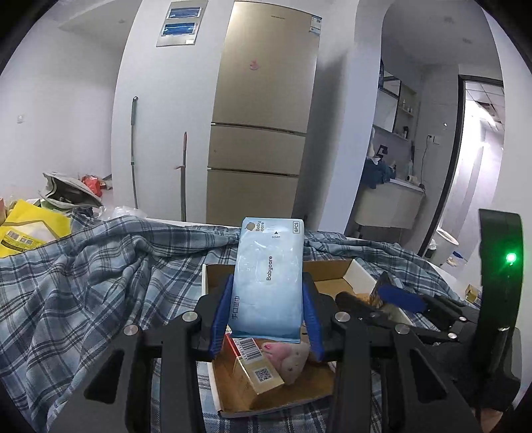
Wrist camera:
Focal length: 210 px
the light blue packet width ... 38 millimeters.
